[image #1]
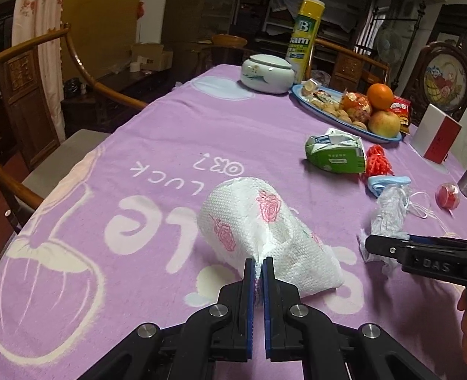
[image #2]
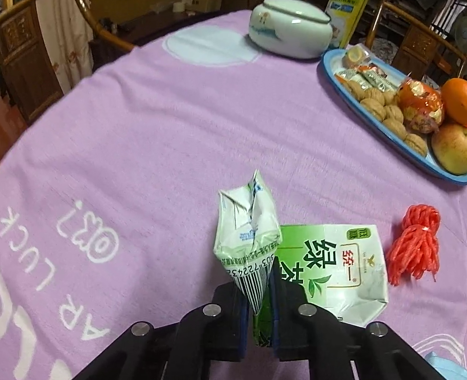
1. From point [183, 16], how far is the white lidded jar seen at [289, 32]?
roughly 1.702 m
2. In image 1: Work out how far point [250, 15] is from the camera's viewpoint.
roughly 3.856 m
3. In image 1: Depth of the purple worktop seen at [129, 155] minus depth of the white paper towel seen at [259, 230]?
roughly 0.128 m
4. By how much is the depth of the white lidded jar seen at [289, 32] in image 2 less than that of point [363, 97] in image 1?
0.185 m
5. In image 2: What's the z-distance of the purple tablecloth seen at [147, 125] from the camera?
roughly 0.196 m
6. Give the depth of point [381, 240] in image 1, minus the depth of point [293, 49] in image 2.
-0.119 m
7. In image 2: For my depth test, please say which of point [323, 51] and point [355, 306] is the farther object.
point [323, 51]
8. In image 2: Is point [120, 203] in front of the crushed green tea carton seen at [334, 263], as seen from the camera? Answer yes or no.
no
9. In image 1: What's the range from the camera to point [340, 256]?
roughly 0.199 m
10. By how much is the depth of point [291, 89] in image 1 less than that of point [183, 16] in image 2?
0.847 m
